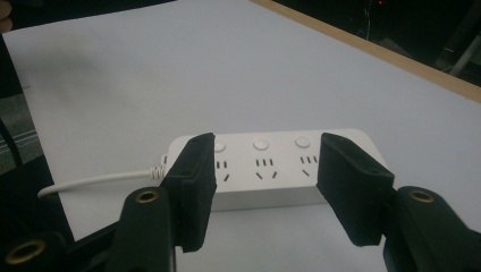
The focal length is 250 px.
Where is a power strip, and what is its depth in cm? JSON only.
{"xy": [266, 161], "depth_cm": 22.8}
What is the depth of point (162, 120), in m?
0.307
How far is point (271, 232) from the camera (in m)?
0.214
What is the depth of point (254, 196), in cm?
21.3
